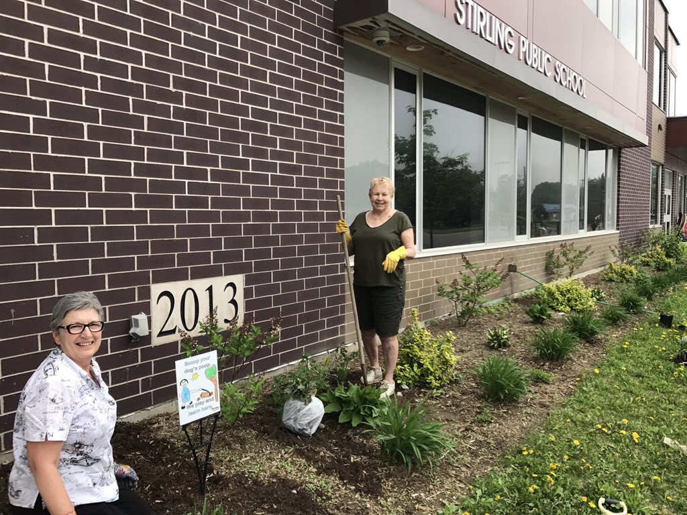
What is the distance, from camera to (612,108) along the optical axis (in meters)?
12.0

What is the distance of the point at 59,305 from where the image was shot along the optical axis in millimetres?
2008

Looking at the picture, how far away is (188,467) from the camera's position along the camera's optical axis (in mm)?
3039

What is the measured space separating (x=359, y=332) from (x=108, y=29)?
2.88m

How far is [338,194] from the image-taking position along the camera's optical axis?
552 centimetres

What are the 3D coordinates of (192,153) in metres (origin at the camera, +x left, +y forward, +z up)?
(1.20, 3.97, 0.83)

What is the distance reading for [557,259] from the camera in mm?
10664

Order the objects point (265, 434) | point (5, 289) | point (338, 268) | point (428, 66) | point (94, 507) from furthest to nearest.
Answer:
point (428, 66), point (338, 268), point (265, 434), point (5, 289), point (94, 507)

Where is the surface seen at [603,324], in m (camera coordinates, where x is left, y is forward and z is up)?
(-3.49, 6.74, -0.91)

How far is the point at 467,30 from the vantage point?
6.27 meters

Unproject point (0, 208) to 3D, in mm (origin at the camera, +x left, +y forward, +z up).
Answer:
(2013, 2941, 289)

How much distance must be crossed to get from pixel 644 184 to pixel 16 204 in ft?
62.0

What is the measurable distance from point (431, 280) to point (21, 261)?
17.0 ft

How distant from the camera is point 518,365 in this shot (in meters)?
5.49

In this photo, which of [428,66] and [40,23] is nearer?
[40,23]

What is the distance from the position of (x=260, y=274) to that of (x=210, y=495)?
7.36ft

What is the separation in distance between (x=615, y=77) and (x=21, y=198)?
13252mm

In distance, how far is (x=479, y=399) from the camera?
4.44 meters

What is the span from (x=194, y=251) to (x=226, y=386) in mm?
1265

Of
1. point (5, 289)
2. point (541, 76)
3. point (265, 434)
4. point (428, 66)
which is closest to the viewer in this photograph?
point (5, 289)

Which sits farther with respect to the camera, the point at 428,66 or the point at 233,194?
the point at 428,66

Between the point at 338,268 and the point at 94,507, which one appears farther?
the point at 338,268

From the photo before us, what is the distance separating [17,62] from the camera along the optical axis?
9.74ft
